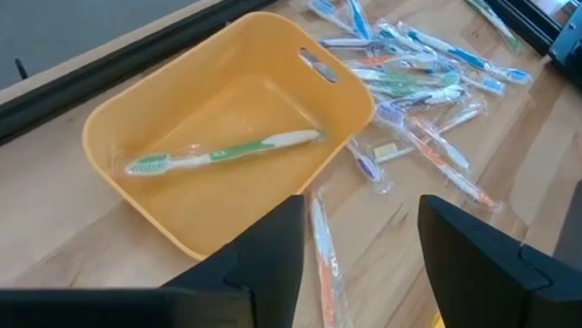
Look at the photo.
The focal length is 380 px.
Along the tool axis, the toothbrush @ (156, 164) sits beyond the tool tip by 17.8 cm.
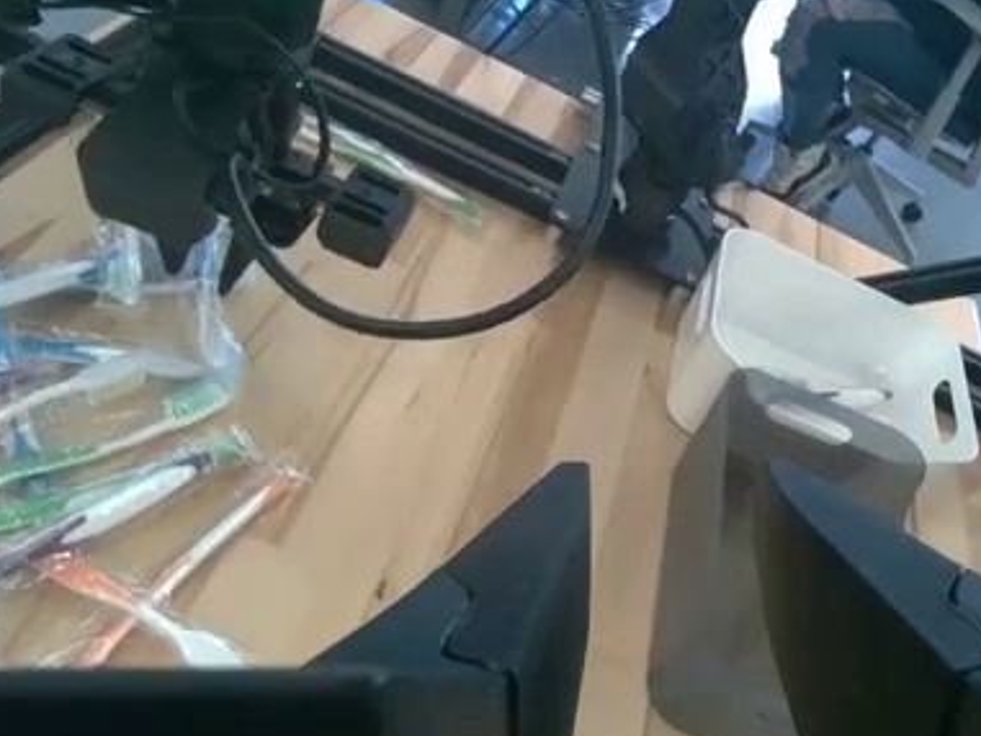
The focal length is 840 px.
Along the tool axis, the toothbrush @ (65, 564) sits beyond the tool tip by 19.7 cm.
